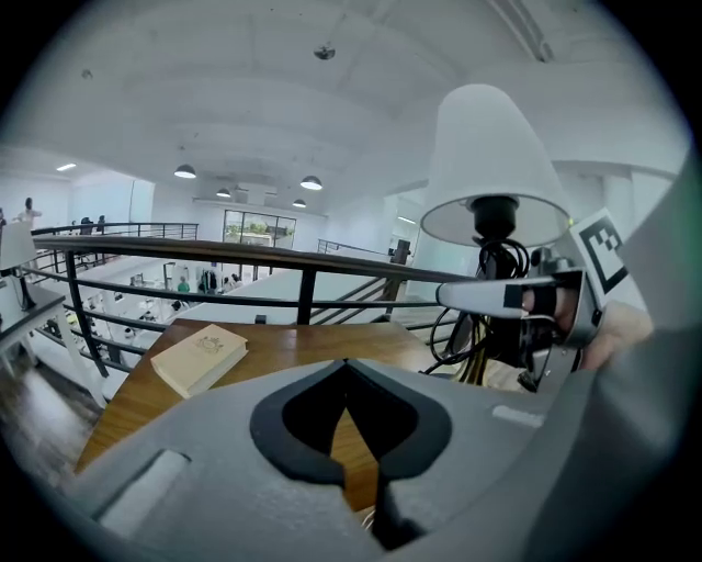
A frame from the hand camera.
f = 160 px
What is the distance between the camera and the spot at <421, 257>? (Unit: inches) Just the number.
163.1

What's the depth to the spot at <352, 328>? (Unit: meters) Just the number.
0.719

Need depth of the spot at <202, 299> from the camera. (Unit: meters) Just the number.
0.560

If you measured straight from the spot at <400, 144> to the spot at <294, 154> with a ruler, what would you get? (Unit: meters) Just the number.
2.912

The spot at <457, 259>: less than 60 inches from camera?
Nope

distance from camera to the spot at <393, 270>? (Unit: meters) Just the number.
0.874

